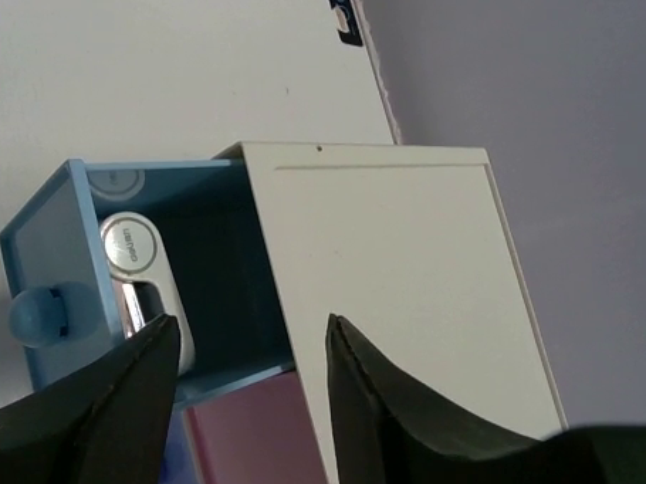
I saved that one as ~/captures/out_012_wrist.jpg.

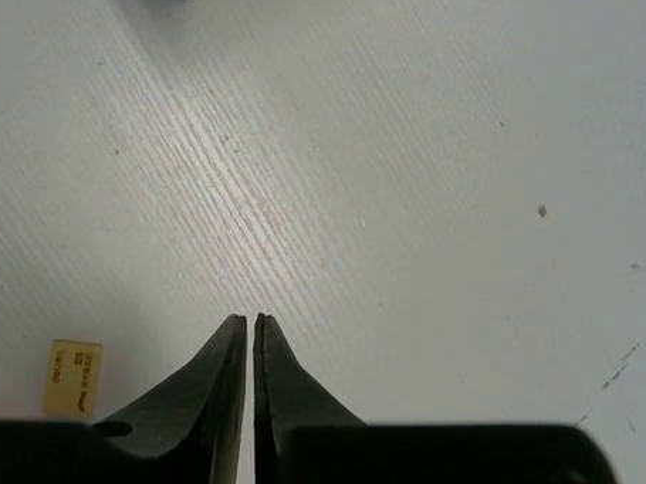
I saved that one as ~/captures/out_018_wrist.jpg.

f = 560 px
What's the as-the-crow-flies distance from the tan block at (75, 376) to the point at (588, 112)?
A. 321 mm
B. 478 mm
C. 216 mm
A
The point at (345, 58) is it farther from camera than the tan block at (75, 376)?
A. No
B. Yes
B
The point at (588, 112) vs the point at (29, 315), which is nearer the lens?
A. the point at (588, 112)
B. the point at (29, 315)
B
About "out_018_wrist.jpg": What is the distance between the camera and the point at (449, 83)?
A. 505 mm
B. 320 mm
B
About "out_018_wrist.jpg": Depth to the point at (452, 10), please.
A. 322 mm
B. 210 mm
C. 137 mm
A
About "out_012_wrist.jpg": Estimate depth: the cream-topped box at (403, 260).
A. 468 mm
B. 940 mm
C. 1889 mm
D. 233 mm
D
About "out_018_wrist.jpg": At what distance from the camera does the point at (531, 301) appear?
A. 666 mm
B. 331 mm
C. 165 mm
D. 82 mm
B
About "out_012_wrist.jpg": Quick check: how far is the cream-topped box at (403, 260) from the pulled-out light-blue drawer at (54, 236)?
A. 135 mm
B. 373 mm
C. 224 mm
A
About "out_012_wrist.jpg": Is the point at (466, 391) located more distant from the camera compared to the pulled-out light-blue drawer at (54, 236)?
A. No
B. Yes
B
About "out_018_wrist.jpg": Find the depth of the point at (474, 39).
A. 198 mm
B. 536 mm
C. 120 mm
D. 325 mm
D
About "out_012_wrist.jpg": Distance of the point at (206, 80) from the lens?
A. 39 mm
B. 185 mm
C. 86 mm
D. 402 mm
D
